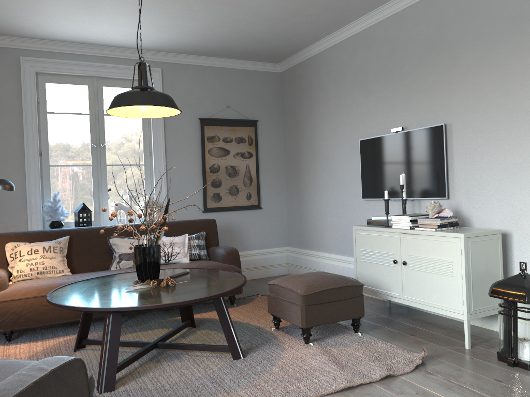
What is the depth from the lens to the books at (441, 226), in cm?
339.5
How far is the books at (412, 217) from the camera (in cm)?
359.1
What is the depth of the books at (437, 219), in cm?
338.5
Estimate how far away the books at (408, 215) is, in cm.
359.8
